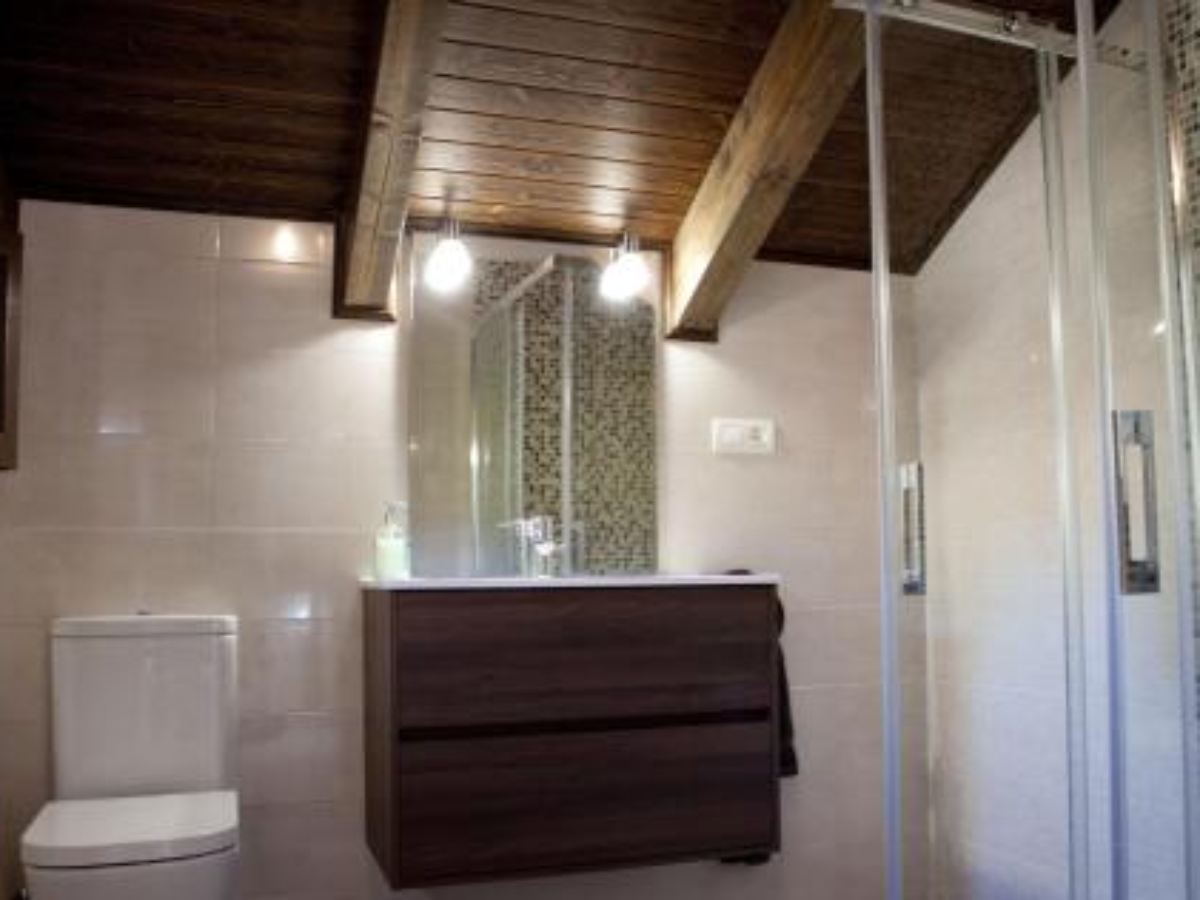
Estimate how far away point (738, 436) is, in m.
3.197
